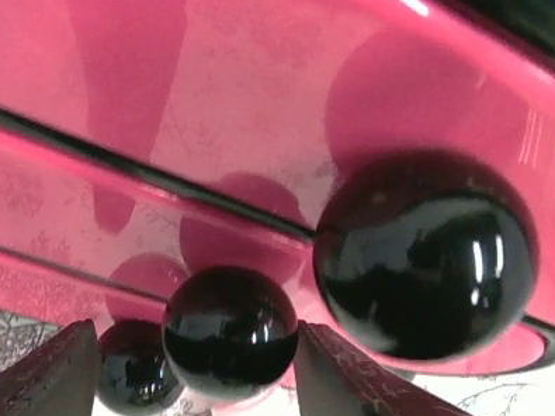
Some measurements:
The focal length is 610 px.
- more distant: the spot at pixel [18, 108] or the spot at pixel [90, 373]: spot at pixel [90, 373]
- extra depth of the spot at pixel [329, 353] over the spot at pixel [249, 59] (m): 0.04
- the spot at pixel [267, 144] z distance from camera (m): 0.09
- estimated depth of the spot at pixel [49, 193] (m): 0.11
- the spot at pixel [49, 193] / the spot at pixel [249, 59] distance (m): 0.05
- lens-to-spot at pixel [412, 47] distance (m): 0.07
